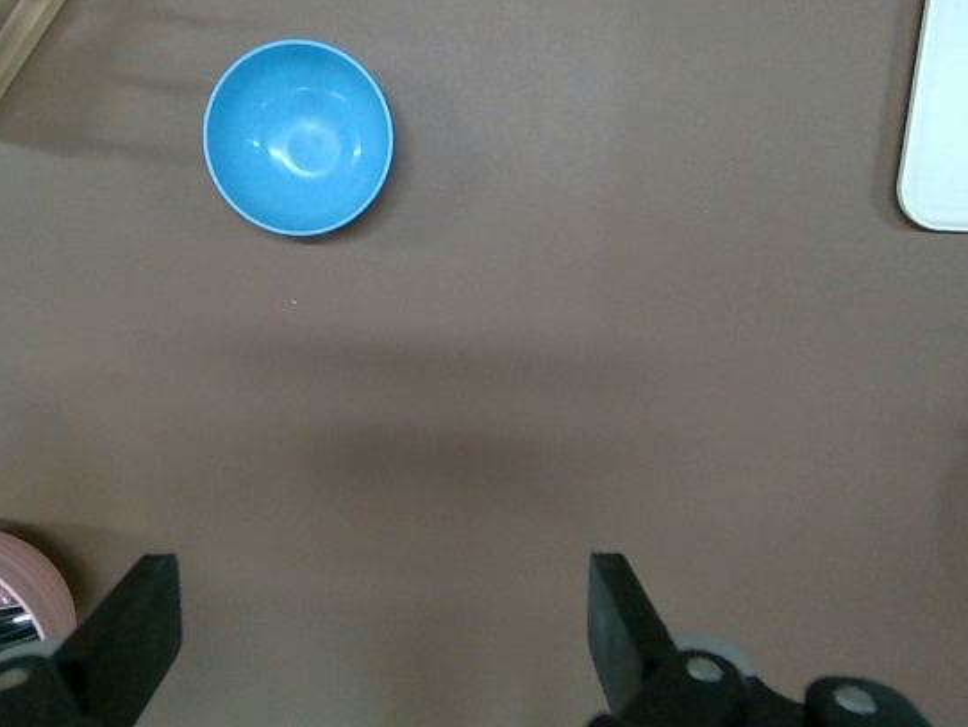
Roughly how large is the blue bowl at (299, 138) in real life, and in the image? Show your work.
Actual size ~ 13.7 cm
Edges: (299, 40), (299, 236)
Size in pixels = 236 - 40 = 196 px
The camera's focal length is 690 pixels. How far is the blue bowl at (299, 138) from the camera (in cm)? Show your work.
Distance from the camera = focal length * actual size / size in pixels = 690 * 13.7 / 196 = 48.2 cm
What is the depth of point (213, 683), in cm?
61.2
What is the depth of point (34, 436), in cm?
58.3
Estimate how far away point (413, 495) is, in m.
0.577
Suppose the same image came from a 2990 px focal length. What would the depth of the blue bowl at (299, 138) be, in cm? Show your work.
Distance from the camera = focal length * actual size / size in pixels = 2990 * 13.7 / 196 = 209.0 cm
